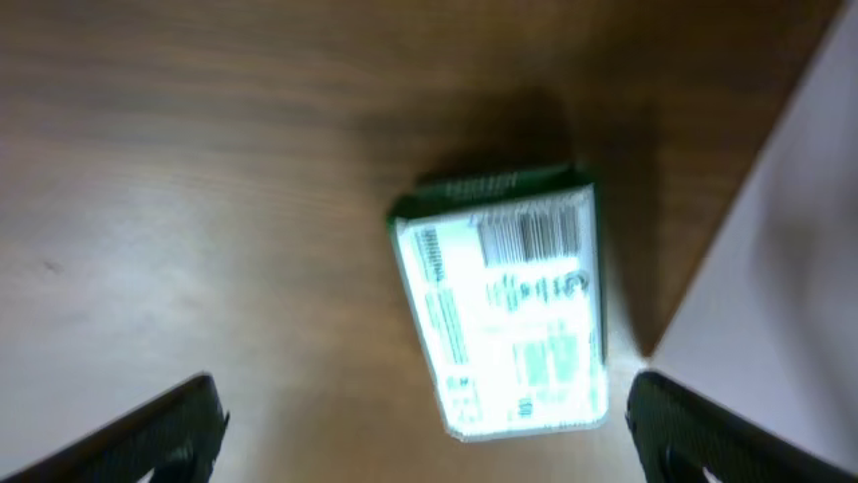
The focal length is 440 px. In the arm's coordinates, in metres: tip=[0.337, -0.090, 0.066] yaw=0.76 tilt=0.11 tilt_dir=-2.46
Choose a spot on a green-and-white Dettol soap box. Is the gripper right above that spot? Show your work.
Green-and-white Dettol soap box: pixel (496, 234)
Spot straight below the gripper: (444, 286)
Gap right in the image ≈ 0.014 m
Gap up in the image ≈ 0.019 m
Image right, in the arm's axes = (cos(yaw), sin(yaw)) = (cos(0.76), sin(0.76)) = (0.725, 0.689)
Image up, in the arm's axes = (-sin(yaw), cos(yaw)) = (-0.689, 0.725)
Move = gap right · image right + gap up · image up = 0.014 · (0.725, 0.689) + 0.019 · (-0.689, 0.725) = (-0.003, 0.023) m
New position = tip + move = (0.337, -0.090) + (-0.003, 0.023) = (0.334, -0.067) m
Distance to move = √((-0.003)² + 0.023²) = 0.023 m
Lined up (within 0.02 m)? 0.023 ≥ 0.02, so no
